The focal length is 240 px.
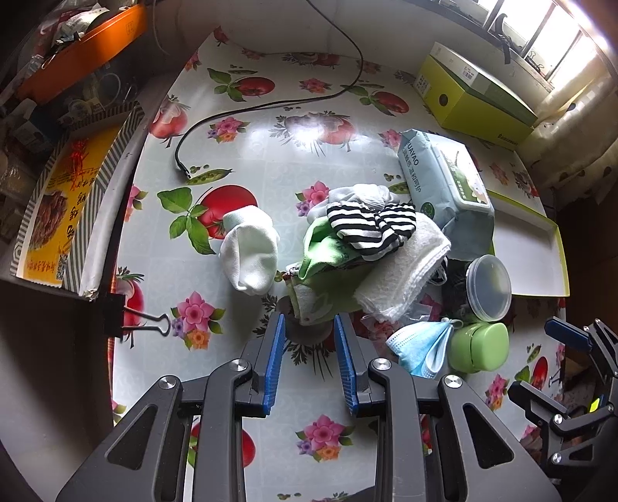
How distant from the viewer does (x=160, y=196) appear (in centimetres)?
24.4

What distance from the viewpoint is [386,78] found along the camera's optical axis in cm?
38.0

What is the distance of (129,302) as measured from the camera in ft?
0.677

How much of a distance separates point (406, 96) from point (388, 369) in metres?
0.499

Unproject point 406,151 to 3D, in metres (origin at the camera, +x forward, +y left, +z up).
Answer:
(0.266, -0.128, 0.140)

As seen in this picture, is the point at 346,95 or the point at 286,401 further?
the point at 346,95

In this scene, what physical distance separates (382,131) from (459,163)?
138 mm

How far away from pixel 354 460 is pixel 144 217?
364 mm

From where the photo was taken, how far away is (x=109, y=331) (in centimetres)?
19.3

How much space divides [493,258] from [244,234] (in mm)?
250

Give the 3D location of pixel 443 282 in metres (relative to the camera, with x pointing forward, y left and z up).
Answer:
(0.226, -0.147, -0.026)

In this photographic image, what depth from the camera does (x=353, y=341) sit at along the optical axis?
0.094 meters

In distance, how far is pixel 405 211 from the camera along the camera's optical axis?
19.5 cm

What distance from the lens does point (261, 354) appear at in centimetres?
8.7

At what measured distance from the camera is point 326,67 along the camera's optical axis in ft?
1.199

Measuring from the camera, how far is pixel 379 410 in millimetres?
66

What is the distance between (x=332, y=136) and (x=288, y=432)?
0.360 metres

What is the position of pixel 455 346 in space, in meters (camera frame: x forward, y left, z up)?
(0.211, -0.163, -0.096)

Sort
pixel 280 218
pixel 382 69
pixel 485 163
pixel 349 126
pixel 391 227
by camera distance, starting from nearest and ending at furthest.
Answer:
pixel 391 227
pixel 280 218
pixel 349 126
pixel 485 163
pixel 382 69

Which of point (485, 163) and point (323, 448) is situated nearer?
point (323, 448)

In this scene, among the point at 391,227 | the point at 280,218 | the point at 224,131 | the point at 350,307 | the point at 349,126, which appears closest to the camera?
the point at 391,227

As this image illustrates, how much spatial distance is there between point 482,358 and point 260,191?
0.969 feet
